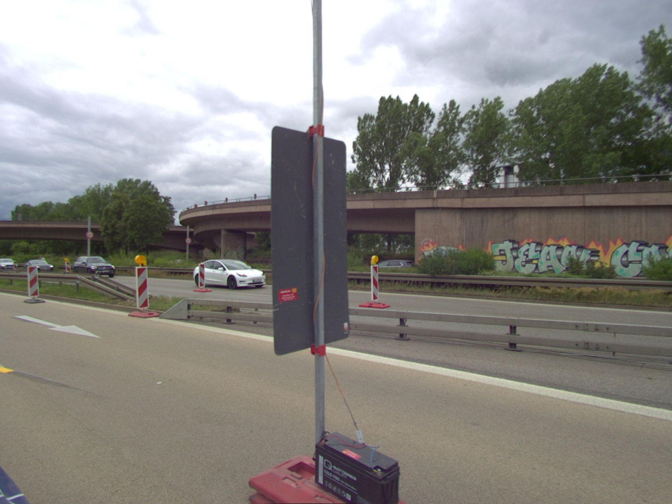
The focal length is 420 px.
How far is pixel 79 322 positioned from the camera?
9.66m

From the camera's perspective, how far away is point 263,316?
1056cm

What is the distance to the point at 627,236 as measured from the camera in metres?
23.5

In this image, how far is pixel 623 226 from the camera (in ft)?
77.5

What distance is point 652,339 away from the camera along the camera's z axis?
25.0 feet

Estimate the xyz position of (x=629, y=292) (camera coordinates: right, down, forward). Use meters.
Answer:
(8.73, 1.17, 13.01)

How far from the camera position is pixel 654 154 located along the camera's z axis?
3783cm

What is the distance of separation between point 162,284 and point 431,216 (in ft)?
61.8

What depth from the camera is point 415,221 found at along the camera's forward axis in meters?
31.5

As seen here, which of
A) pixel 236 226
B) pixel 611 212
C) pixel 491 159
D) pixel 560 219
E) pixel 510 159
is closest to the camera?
pixel 611 212

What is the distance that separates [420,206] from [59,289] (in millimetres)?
23092

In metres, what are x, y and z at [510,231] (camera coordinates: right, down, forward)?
(11.09, -1.28, 27.28)

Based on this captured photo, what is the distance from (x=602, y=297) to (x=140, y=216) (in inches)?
2794

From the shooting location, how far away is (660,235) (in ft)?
74.2

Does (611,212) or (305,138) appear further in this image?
(611,212)

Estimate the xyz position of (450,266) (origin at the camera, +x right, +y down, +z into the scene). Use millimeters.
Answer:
(4469, 546, 16710)

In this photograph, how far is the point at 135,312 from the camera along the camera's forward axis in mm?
10612

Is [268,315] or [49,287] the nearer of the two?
[268,315]

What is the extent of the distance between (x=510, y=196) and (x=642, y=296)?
1497 cm

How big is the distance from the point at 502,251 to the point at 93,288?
919 inches

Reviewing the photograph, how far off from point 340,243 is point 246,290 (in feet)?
146

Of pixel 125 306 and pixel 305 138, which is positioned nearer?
pixel 305 138

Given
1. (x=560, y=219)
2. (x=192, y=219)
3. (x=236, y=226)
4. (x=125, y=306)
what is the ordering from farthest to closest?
1. (x=192, y=219)
2. (x=236, y=226)
3. (x=560, y=219)
4. (x=125, y=306)
